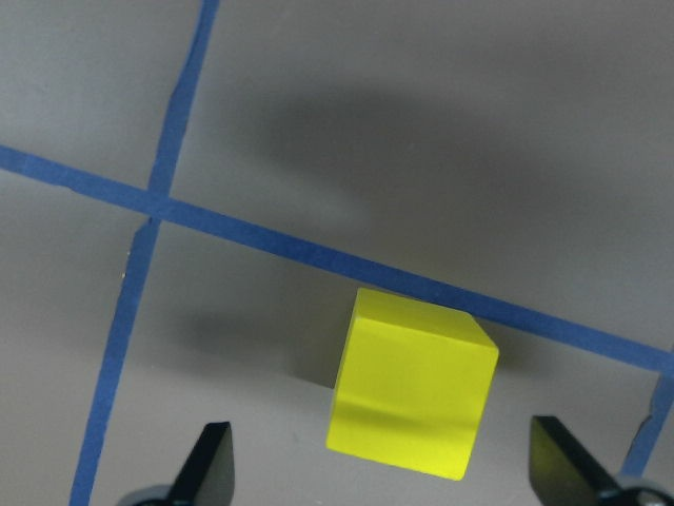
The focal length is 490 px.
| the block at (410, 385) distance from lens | 15cm |
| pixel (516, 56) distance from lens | 19cm |
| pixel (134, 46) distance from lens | 20cm |
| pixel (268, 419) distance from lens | 21cm |
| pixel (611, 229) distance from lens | 20cm |
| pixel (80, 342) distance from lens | 21cm |
